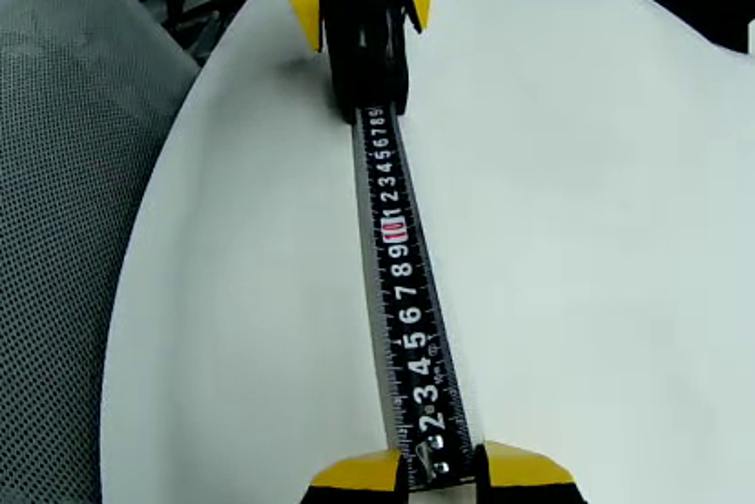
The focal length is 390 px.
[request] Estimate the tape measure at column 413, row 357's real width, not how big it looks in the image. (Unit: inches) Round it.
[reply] The tape measure at column 413, row 357: about 1 inch.
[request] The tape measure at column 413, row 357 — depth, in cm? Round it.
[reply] Around 14 centimeters.
